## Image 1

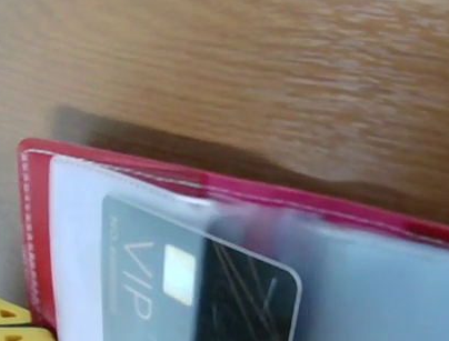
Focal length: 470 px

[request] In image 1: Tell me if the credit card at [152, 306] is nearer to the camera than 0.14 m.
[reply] yep
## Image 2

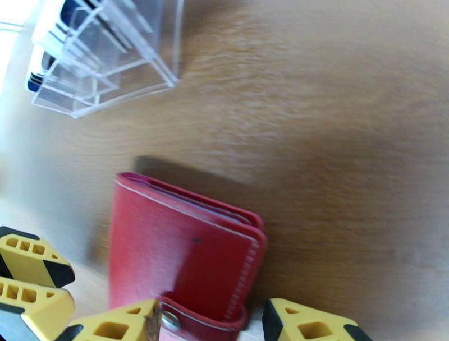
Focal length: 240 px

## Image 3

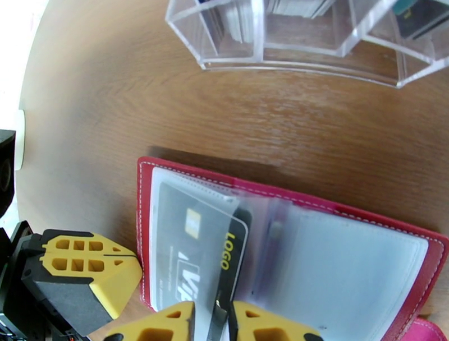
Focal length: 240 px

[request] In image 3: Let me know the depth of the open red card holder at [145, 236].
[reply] 0.130 m, roughly.
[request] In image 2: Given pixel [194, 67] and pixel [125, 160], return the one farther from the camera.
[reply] Pixel [125, 160].
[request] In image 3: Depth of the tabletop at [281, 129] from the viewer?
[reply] The tabletop at [281, 129] sits about 0.093 m away.
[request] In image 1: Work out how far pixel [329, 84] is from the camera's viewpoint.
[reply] Maybe 0.092 m.
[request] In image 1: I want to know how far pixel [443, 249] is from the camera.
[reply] Estimated at 0.078 m.
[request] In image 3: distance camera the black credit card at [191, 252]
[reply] Approximately 0.107 m.
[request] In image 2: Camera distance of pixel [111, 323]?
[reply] It's roughly 0.063 m from the lens.
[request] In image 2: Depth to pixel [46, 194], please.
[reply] Roughly 0.177 m.
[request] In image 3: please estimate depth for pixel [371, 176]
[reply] I'd estimate 0.077 m.
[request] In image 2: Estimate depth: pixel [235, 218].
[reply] The camera is 0.090 m from pixel [235, 218].
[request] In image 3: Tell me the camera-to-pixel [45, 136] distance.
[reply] Maybe 0.218 m.
